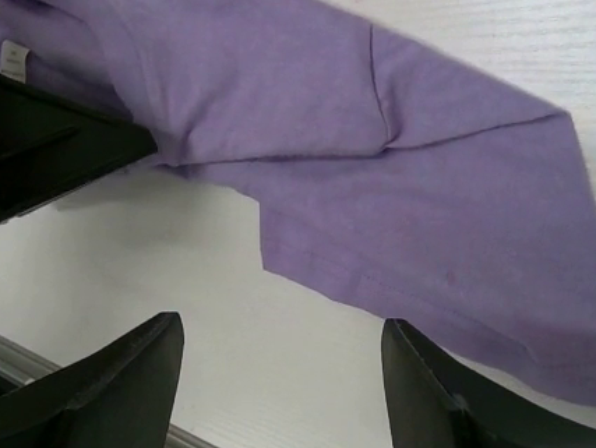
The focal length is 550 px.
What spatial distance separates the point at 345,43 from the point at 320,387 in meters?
0.18

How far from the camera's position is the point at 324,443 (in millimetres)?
309

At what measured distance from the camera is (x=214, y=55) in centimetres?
29.8

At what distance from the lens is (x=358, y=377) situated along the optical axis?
0.935 feet

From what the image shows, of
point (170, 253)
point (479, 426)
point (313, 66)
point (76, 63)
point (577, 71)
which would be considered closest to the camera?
point (479, 426)

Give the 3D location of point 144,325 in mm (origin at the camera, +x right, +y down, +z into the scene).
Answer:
(-39, 26, 136)

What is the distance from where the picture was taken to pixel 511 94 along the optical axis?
0.21m

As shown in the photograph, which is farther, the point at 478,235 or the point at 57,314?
the point at 57,314

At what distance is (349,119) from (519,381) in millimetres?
140

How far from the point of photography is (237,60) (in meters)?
0.29

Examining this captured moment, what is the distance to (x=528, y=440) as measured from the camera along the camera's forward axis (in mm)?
67

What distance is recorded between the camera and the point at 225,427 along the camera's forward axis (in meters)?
0.36

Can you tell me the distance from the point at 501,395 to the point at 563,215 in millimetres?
140

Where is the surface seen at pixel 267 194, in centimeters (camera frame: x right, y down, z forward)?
(-1.6, -1.5, 29.6)

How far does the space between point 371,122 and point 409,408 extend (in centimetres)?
15.6

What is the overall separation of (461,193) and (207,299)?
179mm

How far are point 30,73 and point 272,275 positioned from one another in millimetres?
182

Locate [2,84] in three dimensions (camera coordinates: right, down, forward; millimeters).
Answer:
(-132, -62, 248)

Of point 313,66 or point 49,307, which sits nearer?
point 313,66

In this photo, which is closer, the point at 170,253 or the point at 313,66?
the point at 313,66

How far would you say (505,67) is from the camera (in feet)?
0.70

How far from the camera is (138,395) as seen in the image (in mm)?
116

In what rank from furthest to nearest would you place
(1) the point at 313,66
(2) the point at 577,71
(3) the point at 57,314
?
(3) the point at 57,314, (1) the point at 313,66, (2) the point at 577,71
